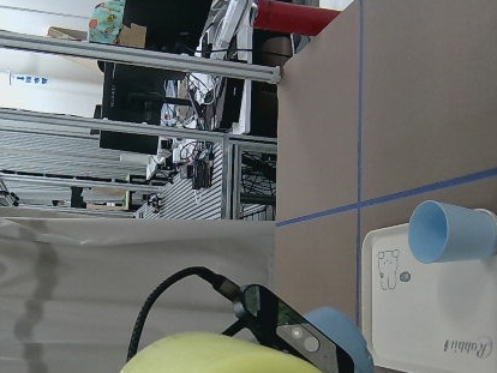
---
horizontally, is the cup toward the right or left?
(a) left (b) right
(b) right
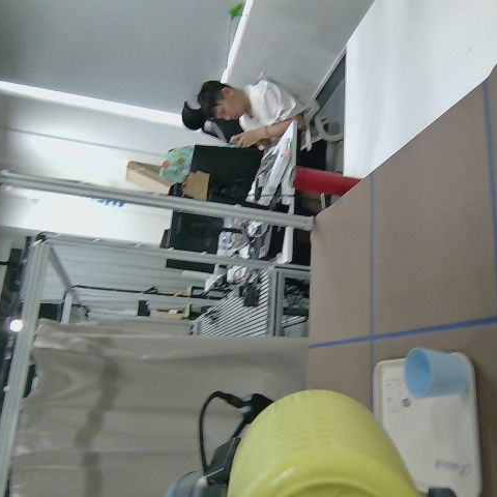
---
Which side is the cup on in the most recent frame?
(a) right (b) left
(a) right
